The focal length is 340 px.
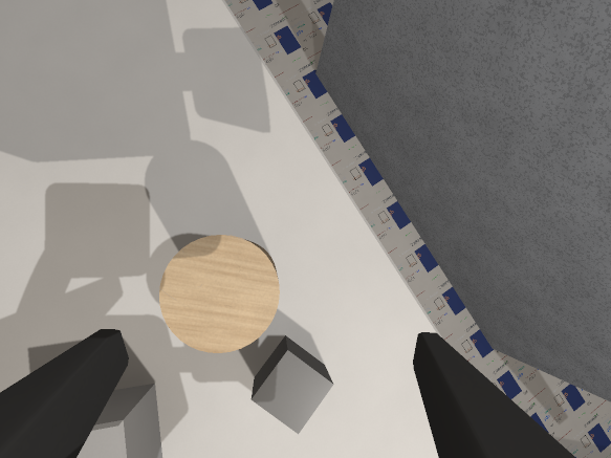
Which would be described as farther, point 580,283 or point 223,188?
point 580,283

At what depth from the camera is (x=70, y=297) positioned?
0.182 metres

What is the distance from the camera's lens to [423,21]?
0.534 meters

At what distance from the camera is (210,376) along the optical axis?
18.6 cm

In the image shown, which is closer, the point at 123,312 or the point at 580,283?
the point at 123,312

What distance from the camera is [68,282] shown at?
0.597 ft

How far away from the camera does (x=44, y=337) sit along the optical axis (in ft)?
0.589

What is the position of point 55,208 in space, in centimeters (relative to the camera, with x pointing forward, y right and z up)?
(18.4, -13.2, 1.1)

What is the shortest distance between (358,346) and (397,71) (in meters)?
0.621

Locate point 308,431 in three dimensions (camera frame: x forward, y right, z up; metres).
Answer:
(0.189, 0.002, -0.112)

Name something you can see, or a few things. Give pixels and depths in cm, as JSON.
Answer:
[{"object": "cube", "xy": [291, 385], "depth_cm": 16.3}, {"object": "cylinder", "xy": [219, 293], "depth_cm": 12.2}]

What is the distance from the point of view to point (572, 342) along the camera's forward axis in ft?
2.170

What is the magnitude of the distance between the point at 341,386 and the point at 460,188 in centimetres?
61.6

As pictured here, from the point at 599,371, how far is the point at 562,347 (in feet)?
0.239

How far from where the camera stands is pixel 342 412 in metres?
0.192

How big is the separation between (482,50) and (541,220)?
0.938ft

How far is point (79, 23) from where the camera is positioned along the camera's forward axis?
0.624ft

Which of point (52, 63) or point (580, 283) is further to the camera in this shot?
point (580, 283)
